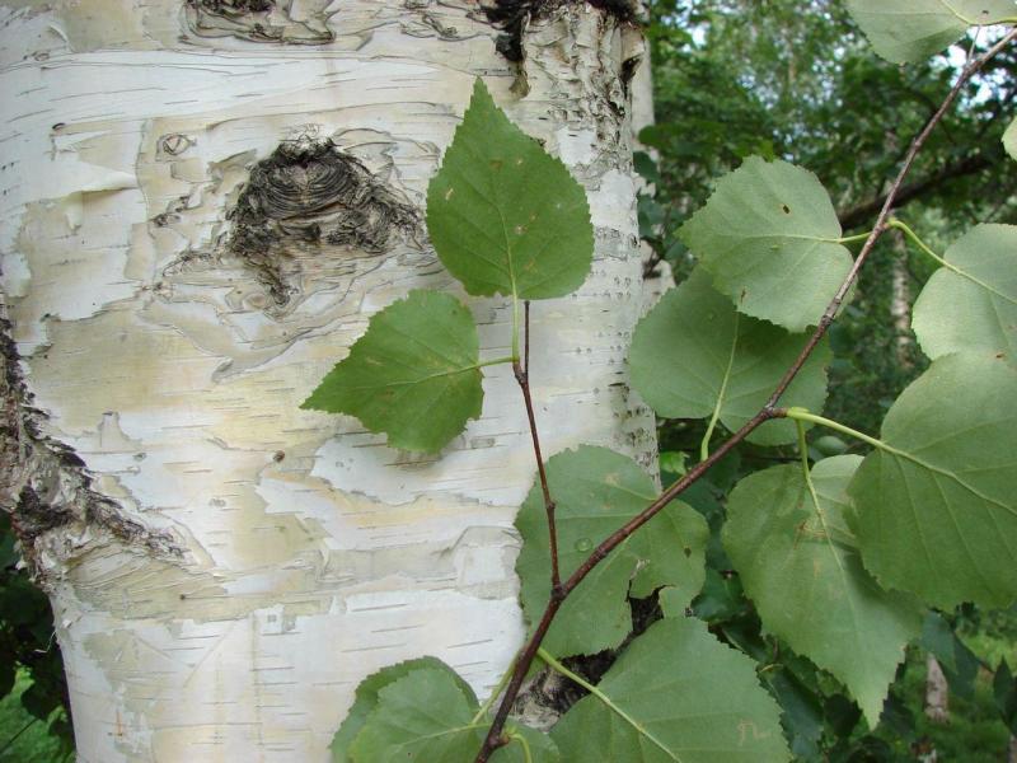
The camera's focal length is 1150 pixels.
Query: what is distance of the leaf petiole at [840, 429] to the camera
Answer in inches.
Result: Seen from the camera, the leaf petiole at [840, 429] lies at a depth of 11.1 inches.
Query: In this picture, how far from the camera is the green leaf at [818, 577] (inches)?
Result: The green leaf at [818, 577] appears at a camera distance of 11.4 inches.
Query: Say the depth of the thin twig at [535, 448]. Answer in inches.
Result: Along the camera's viewing axis, the thin twig at [535, 448] is 10.7 inches out.
Query: Depth reading at the spot at pixel [215, 642] (inches)?
Result: Measured from the camera, the spot at pixel [215, 642] is 11.1 inches away.
Query: Camera distance of the spot at pixel [148, 154] (inches)?
Result: The depth at the spot at pixel [148, 154] is 11.4 inches.
Query: How far from the leaf petiole at [840, 429] is the green leaf at [818, 577] (inches)?
Result: The distance of the green leaf at [818, 577] from the leaf petiole at [840, 429] is about 1.5 inches.
Query: Please report the distance between the lens and the spot at pixel [102, 628]. Answer in inches.
Result: The distance between the lens and the spot at pixel [102, 628] is 11.5 inches.
